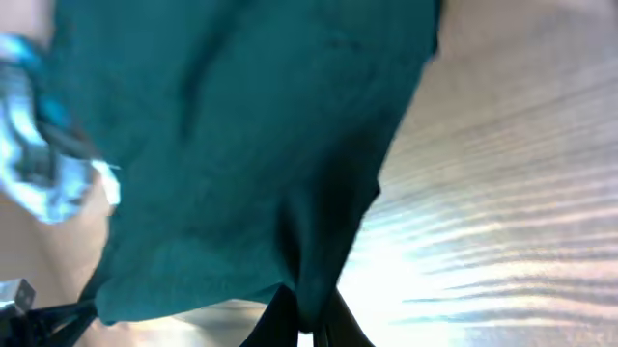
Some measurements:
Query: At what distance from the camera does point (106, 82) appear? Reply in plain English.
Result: Point (106, 82) is at a depth of 38.0 centimeters.
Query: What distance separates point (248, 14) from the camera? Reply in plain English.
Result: The camera is separated from point (248, 14) by 25.7 centimeters.
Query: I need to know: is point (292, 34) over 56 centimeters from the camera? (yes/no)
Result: No.
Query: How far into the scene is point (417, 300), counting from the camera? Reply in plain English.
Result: In camera coordinates, point (417, 300) has a depth of 25.5 centimeters.
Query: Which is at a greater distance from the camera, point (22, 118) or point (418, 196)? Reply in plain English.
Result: Of point (22, 118) and point (418, 196), the one sitting further away is point (22, 118).
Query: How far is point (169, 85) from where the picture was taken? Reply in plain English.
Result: Point (169, 85) appears at a camera distance of 31.9 centimeters.
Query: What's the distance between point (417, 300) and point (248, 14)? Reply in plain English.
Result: Point (248, 14) lies at a distance from point (417, 300) of about 27.3 centimeters.
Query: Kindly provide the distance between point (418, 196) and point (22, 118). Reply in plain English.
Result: The distance of point (418, 196) from point (22, 118) is about 58.6 centimeters.
